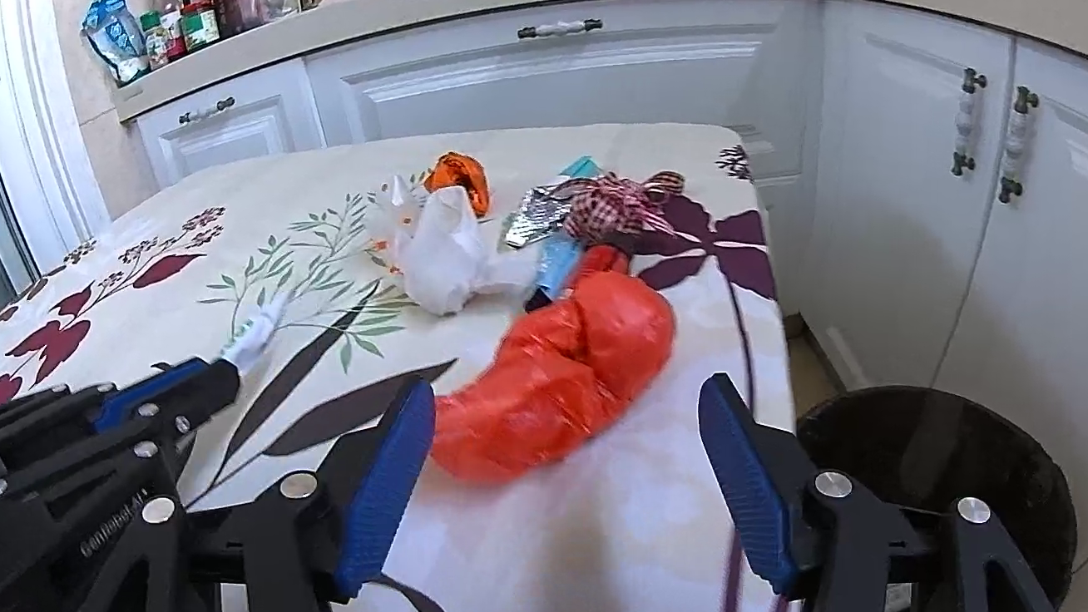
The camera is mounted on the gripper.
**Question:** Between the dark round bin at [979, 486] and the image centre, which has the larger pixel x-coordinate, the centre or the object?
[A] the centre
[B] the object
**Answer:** [B] the object

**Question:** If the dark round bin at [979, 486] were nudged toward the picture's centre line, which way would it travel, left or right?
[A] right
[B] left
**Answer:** [B] left

